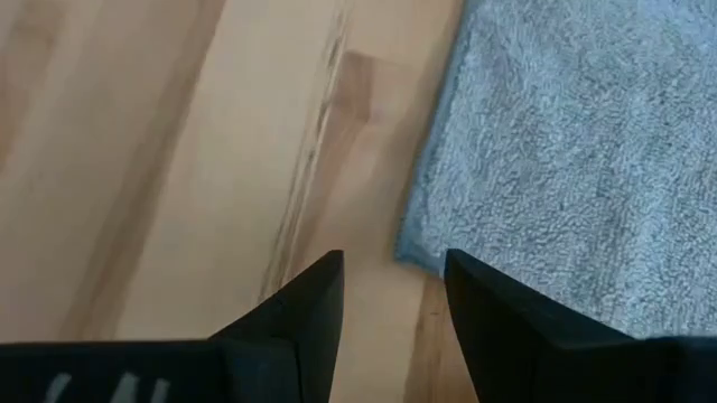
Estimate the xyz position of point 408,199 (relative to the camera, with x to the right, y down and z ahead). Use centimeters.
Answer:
(1.5, -0.1, 12.5)

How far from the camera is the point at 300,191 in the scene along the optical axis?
11.9 centimetres

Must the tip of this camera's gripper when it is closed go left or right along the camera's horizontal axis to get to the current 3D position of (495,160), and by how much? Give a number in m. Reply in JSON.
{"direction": "right", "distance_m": 0.038}

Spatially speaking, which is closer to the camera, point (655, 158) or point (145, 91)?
point (145, 91)

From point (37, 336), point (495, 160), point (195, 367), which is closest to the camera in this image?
point (195, 367)

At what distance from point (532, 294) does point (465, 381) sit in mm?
58

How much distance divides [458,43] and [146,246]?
0.129m

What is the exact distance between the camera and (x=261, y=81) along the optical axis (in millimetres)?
122

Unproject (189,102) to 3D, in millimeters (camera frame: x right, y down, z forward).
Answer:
(-56, -32, 117)

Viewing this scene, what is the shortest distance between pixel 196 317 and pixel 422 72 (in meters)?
0.112

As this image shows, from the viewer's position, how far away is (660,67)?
0.152 metres

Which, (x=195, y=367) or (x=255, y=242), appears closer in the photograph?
(x=195, y=367)

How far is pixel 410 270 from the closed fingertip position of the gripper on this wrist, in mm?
13

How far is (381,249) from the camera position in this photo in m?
0.120

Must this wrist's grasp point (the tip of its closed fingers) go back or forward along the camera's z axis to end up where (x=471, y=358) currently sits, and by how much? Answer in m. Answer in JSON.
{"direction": "back", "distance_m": 0.022}

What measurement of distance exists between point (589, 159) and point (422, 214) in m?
0.072

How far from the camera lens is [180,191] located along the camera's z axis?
113 mm

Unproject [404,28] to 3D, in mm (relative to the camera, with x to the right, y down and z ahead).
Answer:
(15, -65, 135)

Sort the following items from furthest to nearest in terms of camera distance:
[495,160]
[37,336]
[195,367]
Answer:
[495,160] → [37,336] → [195,367]

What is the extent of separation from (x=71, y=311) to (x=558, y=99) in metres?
0.179

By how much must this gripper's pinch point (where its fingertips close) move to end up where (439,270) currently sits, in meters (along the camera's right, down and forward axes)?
(0.015, 0.004, 0.013)

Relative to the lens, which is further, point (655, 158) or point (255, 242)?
point (655, 158)

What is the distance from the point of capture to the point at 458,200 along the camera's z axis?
128mm

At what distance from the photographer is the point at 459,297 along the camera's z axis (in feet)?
0.304

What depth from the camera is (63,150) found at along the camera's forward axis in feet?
0.357

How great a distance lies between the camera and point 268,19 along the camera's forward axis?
0.126m

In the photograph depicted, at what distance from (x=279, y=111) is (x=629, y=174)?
13.5cm
